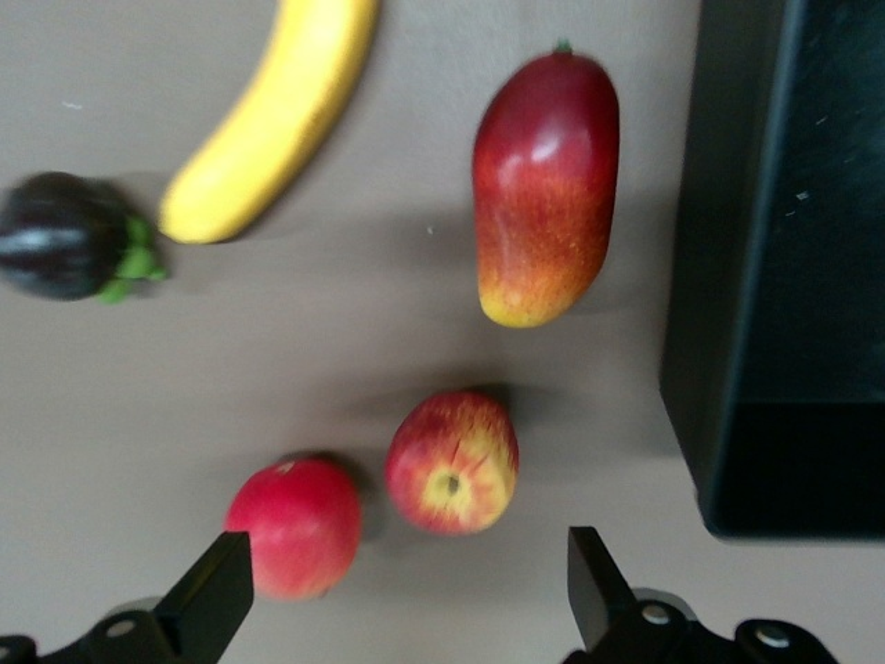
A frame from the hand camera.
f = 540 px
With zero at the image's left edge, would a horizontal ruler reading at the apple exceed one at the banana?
yes
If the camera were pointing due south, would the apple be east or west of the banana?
west
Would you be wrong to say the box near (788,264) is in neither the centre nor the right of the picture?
yes
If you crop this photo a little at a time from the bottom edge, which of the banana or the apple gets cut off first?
the apple
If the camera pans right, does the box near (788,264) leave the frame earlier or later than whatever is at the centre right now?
later
